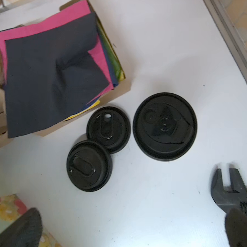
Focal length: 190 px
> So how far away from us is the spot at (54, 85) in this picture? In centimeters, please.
Depth: 32.7 centimeters.
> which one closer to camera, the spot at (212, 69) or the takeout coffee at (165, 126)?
Pretty sure it's the takeout coffee at (165, 126).
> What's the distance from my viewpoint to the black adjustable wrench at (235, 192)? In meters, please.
About 0.309 meters.
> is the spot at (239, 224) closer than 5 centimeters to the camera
No.
